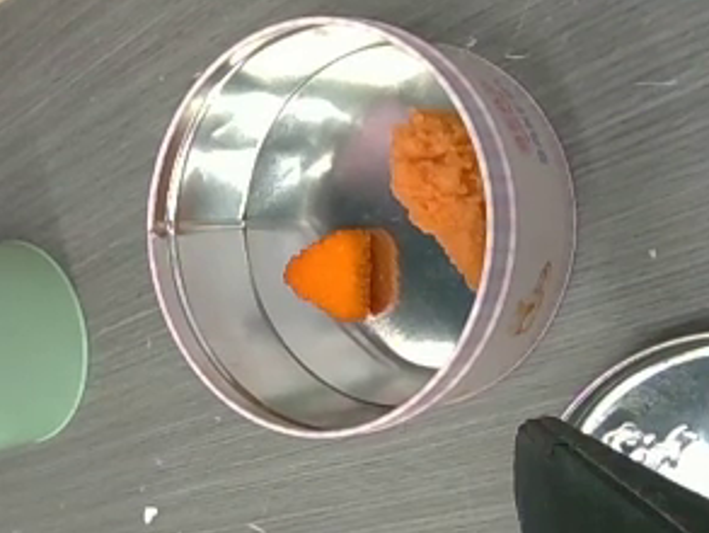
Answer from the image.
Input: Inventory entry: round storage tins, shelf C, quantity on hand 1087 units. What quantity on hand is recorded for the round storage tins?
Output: 1087 units
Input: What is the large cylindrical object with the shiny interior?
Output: An open metal tin
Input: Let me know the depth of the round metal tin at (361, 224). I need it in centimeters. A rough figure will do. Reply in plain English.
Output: The camera is 36 cm from the round metal tin at (361, 224).
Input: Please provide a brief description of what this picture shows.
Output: The picture shows an open round metal tin lying on a grey surface with two orange pieces inside, a pale green object to the left, and a shiny round metal object at the lower right.
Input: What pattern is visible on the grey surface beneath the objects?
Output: The surface has fine streaks resembling wood grain.
